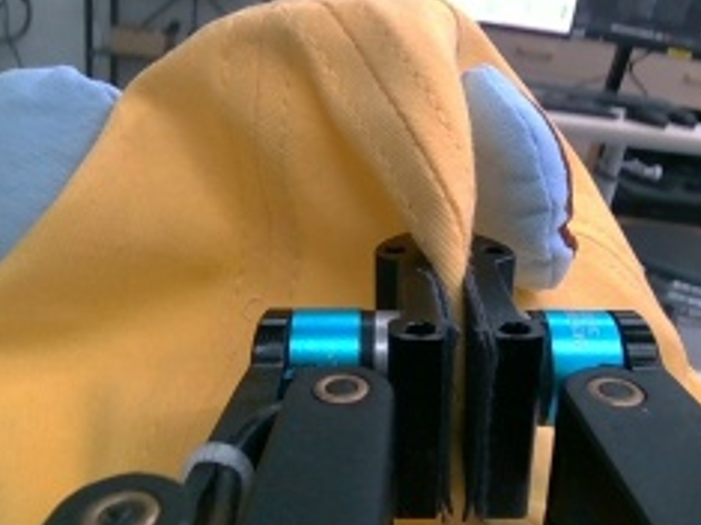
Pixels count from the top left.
### depth of pixel (526,243) relative to pixel (344,392), how much more
Give it in metres. Format: JSON
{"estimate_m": 0.046}

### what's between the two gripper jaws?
a fold of yellow-orange fabric

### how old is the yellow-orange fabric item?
Can't tell its age from the photo.

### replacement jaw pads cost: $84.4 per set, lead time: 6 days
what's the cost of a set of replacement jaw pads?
A set costs $84.4.

### The blue ear seen at (517,153) and pixel (568,46): distance (metres)? Format: JSON
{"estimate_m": 2.447}

### Guess how far the blue ear seen at (517,153) is from the lens. Give it in metres. Format: JSON
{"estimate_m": 0.118}

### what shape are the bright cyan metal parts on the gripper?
They're cylindrical.

